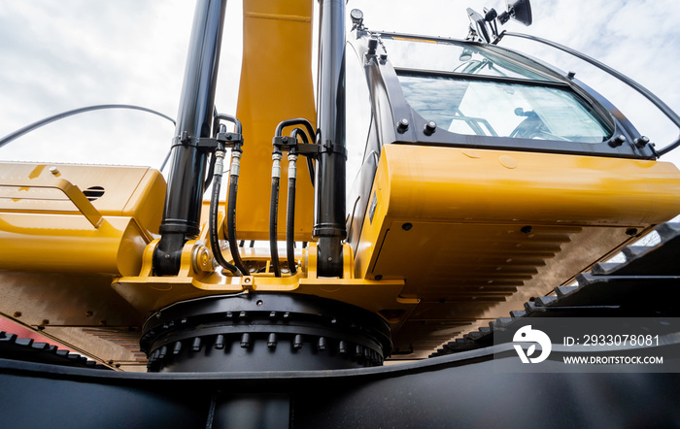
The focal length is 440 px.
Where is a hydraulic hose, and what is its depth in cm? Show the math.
Location: (215, 212)
Endpoints: (220, 145), (221, 266)
Size in pixels = √((221 - 220)² + (266 - 145)²) = 121 px
Real size ≈ 51.4 cm
Depth = focal length × real size / size in pixels = 440 × 51.4 / 121 = 186.9 cm
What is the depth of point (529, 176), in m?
1.647
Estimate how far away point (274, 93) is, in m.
2.747
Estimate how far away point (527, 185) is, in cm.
162.4
